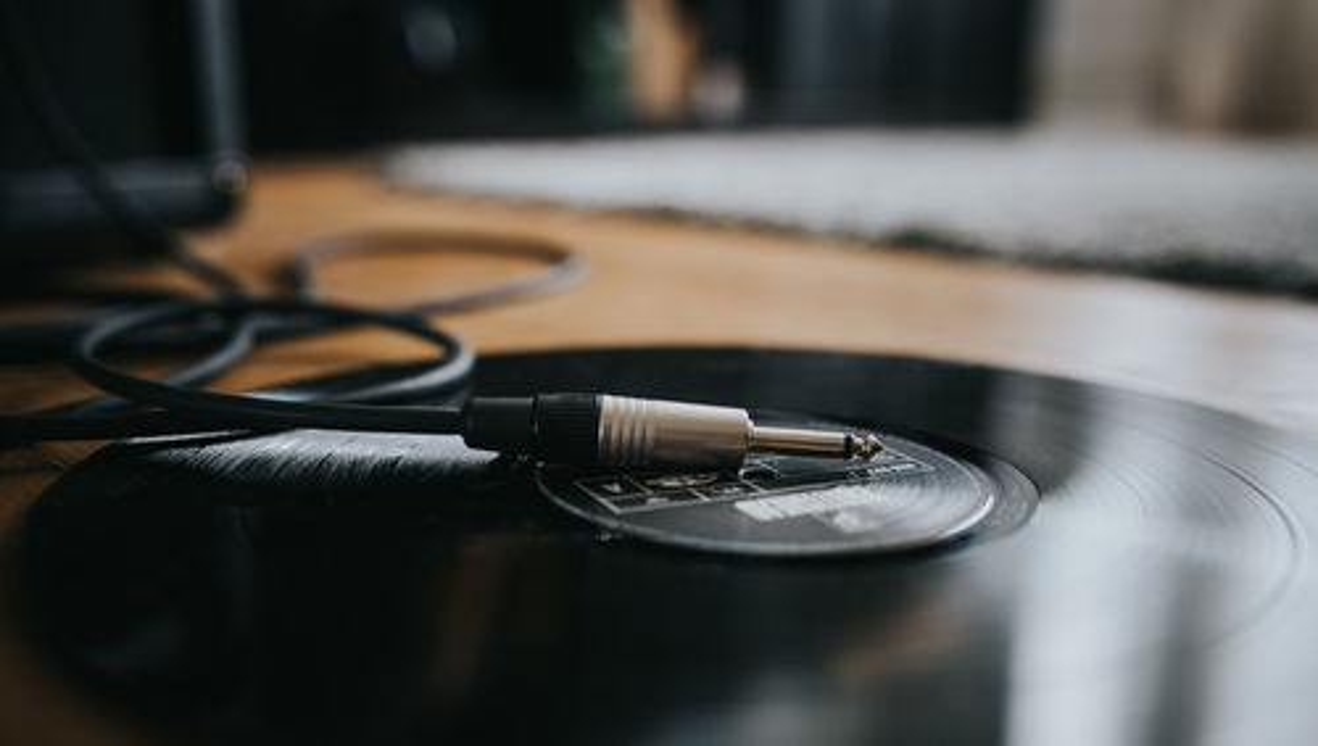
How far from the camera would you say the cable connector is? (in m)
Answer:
0.361
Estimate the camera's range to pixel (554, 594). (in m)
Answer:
0.323
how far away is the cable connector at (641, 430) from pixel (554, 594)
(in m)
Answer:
0.050
